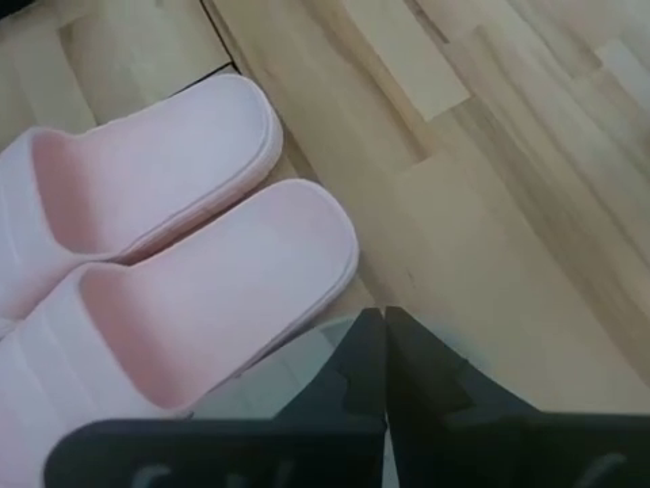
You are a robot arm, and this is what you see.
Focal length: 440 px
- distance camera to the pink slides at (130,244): 26 cm
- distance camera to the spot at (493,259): 30 cm
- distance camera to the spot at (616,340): 28 cm
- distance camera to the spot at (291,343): 22 cm
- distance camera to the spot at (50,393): 22 cm
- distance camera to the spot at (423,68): 35 cm
